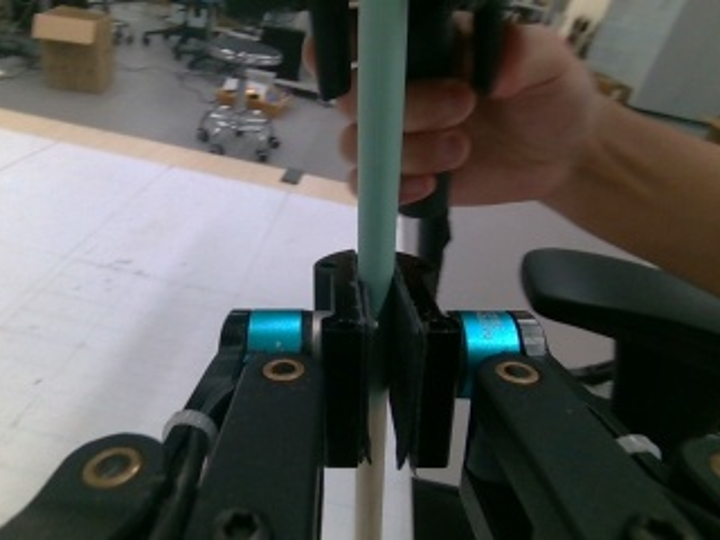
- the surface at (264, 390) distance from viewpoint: 6.5 centimetres
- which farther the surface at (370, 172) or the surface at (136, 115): the surface at (136, 115)
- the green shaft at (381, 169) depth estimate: 8.8 centimetres
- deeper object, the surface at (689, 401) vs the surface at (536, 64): the surface at (689, 401)
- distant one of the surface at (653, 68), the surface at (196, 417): the surface at (653, 68)
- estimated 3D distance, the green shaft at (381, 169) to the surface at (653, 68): 475.7 centimetres
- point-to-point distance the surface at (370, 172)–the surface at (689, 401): 37.7 centimetres
